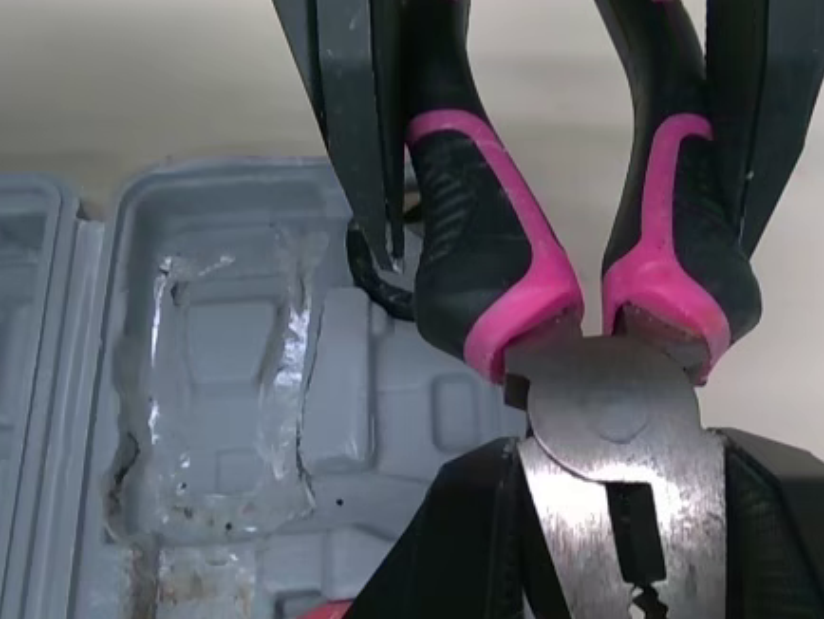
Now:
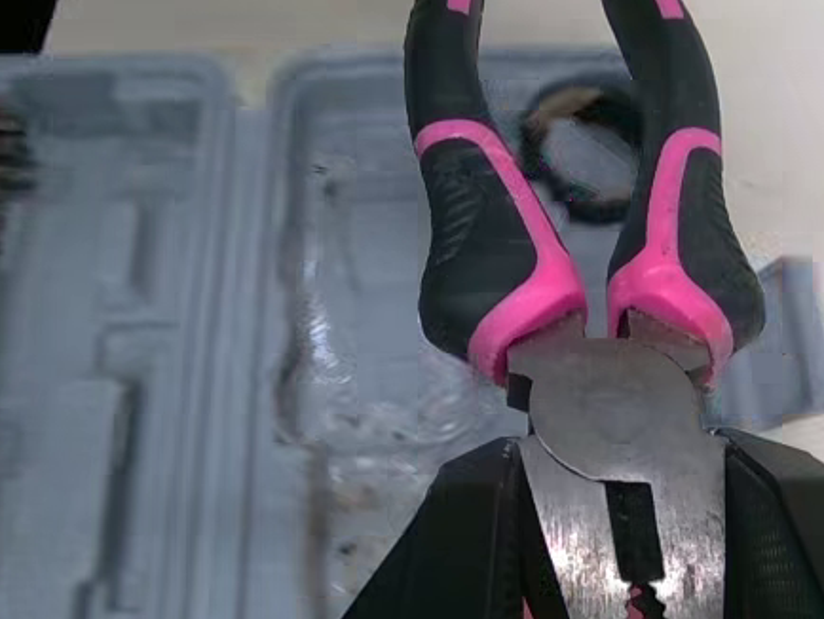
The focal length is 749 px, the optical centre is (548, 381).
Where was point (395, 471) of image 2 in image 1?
[223, 561]
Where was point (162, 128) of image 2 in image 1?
[12, 239]
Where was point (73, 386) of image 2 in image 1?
out of view
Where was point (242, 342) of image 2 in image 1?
[77, 446]
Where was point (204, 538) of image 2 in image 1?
out of view
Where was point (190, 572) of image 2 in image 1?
out of view
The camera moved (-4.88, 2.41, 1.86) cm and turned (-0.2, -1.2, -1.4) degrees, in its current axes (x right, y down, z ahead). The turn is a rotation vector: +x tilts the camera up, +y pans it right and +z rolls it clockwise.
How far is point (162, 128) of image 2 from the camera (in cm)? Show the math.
In image 1: (12, 239)
Lens distortion: too large to triangulate
Estimated depth ≈ 21.1 cm
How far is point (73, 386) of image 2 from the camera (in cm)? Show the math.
In image 1: out of view, so can't triangulate
Estimated depth ≈ 18.1 cm
